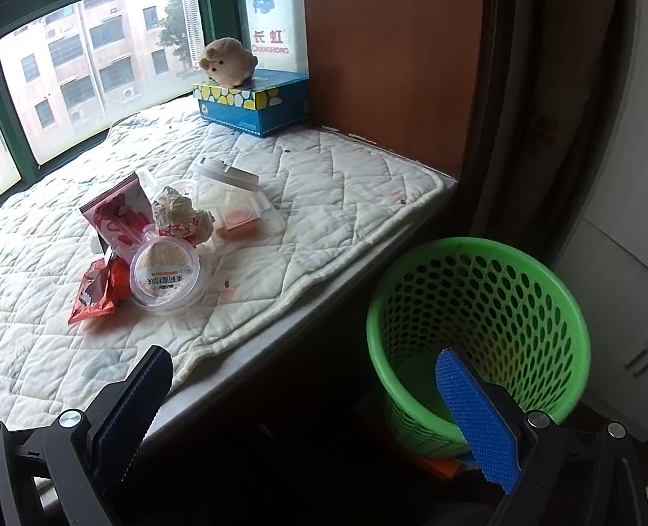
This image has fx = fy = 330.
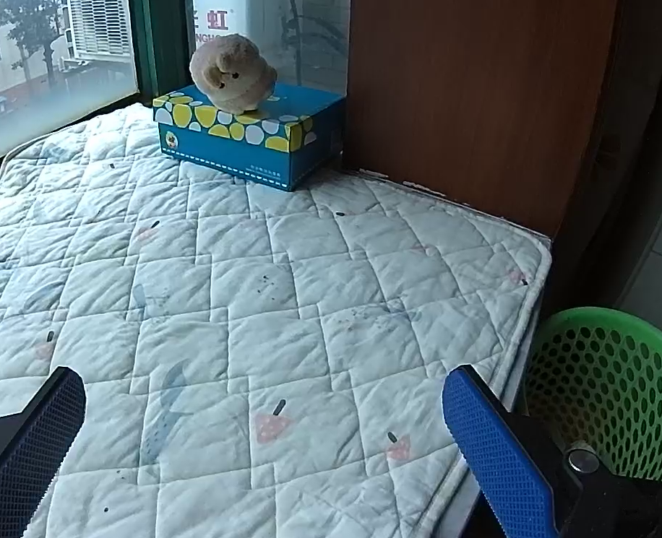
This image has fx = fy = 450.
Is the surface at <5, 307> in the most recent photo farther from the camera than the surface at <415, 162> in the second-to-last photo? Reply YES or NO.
NO
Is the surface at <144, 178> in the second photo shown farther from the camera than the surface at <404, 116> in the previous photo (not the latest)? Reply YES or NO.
YES
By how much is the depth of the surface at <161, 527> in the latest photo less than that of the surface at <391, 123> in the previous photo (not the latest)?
22.3 centimetres
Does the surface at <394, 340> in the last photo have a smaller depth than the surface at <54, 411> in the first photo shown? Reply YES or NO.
NO
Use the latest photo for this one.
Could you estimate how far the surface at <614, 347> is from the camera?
48.0 centimetres
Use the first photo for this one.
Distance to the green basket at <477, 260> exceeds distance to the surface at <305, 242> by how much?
7.0 centimetres
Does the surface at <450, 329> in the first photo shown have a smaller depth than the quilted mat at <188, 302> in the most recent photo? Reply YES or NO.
NO
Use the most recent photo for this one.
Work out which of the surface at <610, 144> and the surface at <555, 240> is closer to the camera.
the surface at <555, 240>
